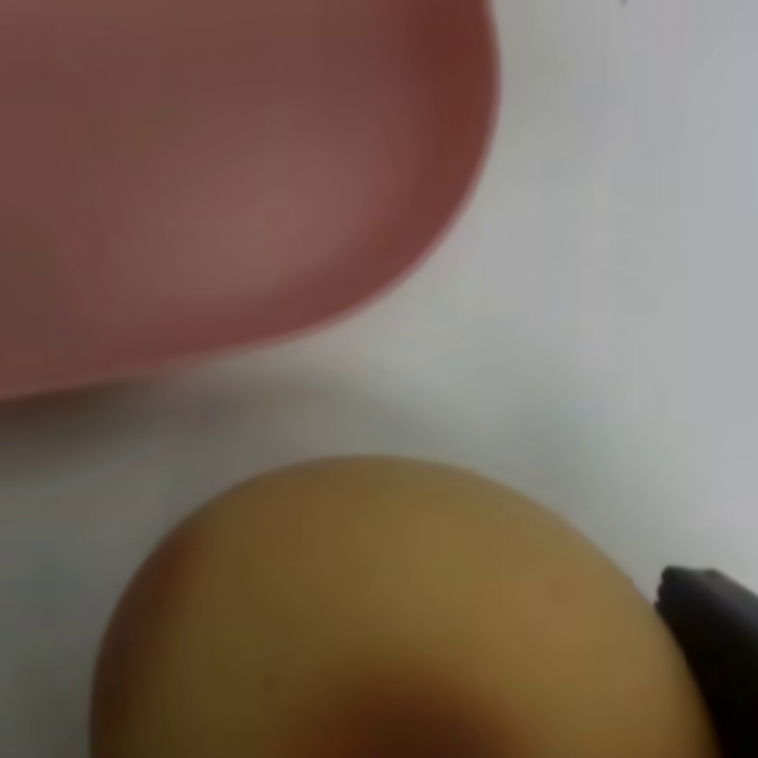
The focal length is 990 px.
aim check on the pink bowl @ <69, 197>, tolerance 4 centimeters no
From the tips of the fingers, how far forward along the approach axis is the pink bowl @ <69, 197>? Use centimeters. roughly 3.7 centimeters
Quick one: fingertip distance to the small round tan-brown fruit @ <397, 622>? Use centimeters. roughly 3.7 centimeters
